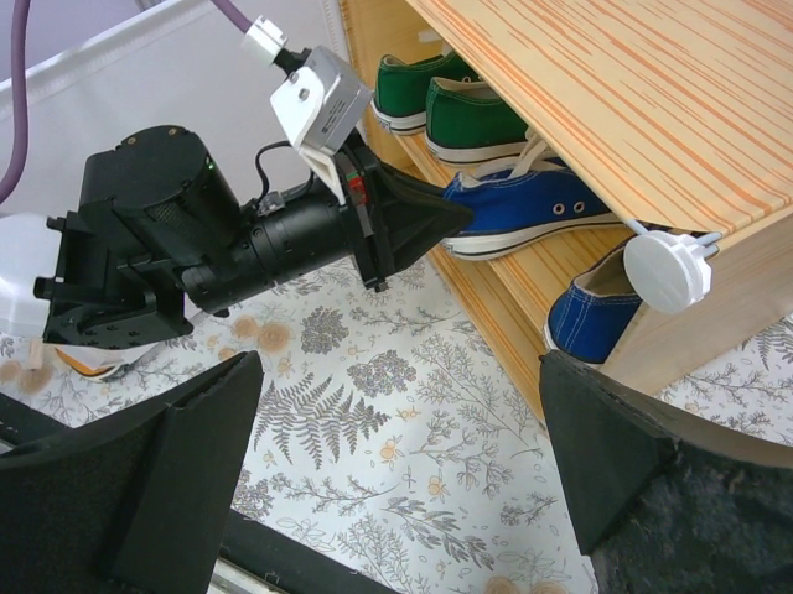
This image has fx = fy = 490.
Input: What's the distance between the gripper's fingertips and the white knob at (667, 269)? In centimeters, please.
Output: 11.9 cm
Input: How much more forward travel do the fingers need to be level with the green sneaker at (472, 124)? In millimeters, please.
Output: 325 mm
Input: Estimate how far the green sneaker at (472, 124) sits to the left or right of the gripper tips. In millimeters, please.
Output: right: 65 mm
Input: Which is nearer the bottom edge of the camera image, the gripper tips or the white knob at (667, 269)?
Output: the gripper tips
